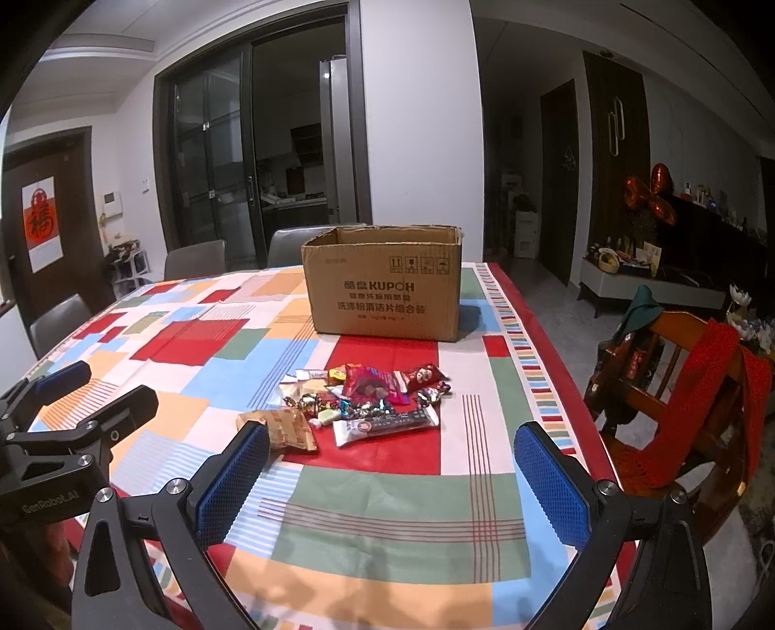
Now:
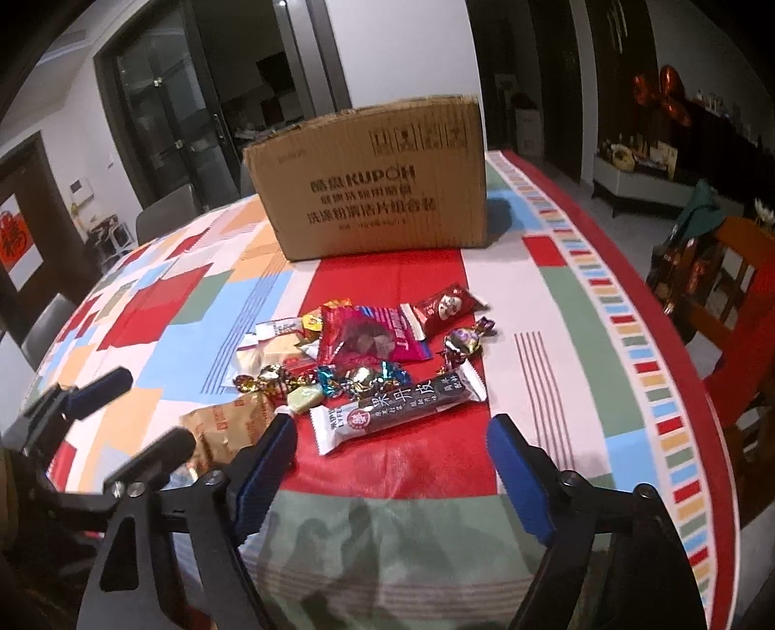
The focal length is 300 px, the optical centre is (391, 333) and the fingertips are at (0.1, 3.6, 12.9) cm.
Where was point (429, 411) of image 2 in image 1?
[405, 428]
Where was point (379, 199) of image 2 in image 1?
[388, 301]
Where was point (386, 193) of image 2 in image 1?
[394, 298]
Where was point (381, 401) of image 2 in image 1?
[378, 419]
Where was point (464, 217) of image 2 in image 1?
[442, 321]
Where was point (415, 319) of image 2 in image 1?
[402, 380]
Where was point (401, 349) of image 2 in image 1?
[392, 396]
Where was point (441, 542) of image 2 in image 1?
[403, 497]
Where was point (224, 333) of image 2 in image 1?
[266, 371]
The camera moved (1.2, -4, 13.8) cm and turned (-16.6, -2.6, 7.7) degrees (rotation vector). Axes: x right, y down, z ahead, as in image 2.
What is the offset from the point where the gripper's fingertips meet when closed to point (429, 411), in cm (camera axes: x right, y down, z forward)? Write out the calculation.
Same point in image 1: (405, 428)
Lens distortion: small
Without the rotation = (405, 428) rotated by (16.6, 2.6, -7.7) degrees = (424, 335)
Parallax in y = 335 − 411 = -76 px
Pixels from centre = 335 − 333 = 2 px
Depth = (focal length × move down − pixels from centre × move ahead) ÷ parallax = (300 × (-4) − 2 × 13.8) ÷ (-76) = (-1200 − 27.6) ÷ (-76) = -1227.6 ÷ (-76) = 16.2 cm
Right of the camera = (x − centre x) × depth ÷ focal length = (429 − 391) × 16.2 ÷ 300 = 2.1 cm
Down from the camera = (y − centre y) × depth ÷ focal length = (411 − 333) × 16.2 ÷ 300 = 4.2 cm
Offset = (right, down, depth) − fingertips = (2.1, 4.2, 16.2) − (0.1, 3.6, 12.9) = (2.0, 0.6, 3.3) cm
If I closed now, would that point be between the fingertips? no
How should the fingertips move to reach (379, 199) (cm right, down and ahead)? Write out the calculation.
Same point in image 1: (388, 301)
Lens distortion: too large to triangulate
Estimated depth ≈ 26.6 cm
Right of the camera ≈ -1.1 cm
Down from the camera ≈ -12.8 cm
Offset = (right, down, depth) − fingertips = (-1.1, -12.8, 26.6) − (0.1, 3.6, 12.9) = (-1.2, -16.4, 13.7) cm
If I closed now, would that point be between the fingertips? no
